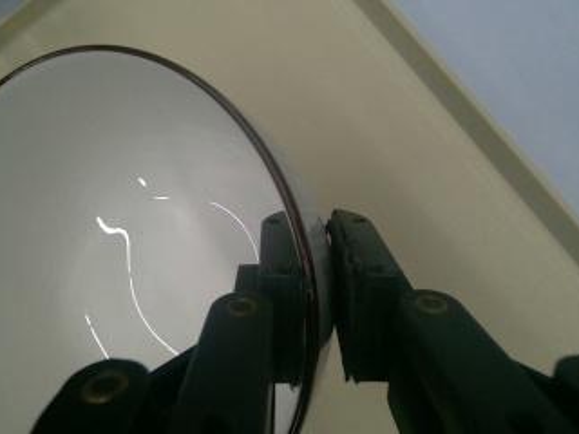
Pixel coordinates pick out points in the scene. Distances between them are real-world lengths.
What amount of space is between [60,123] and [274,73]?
131mm

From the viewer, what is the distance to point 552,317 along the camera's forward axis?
0.178 metres

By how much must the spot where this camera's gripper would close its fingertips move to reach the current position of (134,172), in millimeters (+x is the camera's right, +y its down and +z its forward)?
(-53, -20, 6)

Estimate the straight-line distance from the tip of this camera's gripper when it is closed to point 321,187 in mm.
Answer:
91

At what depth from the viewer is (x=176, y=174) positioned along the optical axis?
115 millimetres

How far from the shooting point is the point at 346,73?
0.206m

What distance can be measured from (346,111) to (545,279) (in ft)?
0.401

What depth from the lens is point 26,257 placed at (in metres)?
0.133

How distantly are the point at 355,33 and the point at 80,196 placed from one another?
0.160 m

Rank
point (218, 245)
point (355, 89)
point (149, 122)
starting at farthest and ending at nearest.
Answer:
point (355, 89), point (218, 245), point (149, 122)

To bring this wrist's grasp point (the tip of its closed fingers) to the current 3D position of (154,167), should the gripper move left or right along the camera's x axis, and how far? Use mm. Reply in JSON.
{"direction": "left", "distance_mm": 46}

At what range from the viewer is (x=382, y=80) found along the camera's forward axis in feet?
0.665

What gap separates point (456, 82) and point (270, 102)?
9.2cm

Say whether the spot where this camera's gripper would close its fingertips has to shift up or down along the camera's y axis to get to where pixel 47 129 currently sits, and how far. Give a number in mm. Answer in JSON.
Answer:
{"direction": "up", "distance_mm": 30}

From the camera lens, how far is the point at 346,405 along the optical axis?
0.604 feet

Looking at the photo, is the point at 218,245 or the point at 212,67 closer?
the point at 218,245

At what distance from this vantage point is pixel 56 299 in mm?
145

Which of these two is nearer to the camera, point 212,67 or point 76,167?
point 76,167

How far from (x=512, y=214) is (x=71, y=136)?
0.184m

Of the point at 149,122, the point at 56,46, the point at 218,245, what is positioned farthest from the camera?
the point at 56,46

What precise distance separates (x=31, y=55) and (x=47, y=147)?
0.554 feet

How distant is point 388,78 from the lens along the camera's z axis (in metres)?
0.202

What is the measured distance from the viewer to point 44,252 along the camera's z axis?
0.135 metres

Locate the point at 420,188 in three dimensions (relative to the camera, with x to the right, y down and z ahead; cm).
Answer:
(6.4, -1.4, 19.3)

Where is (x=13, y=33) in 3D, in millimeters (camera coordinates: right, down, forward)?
(-167, -111, 232)

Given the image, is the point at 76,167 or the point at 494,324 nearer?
the point at 76,167

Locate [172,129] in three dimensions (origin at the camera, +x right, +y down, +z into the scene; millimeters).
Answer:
(-30, -22, 99)
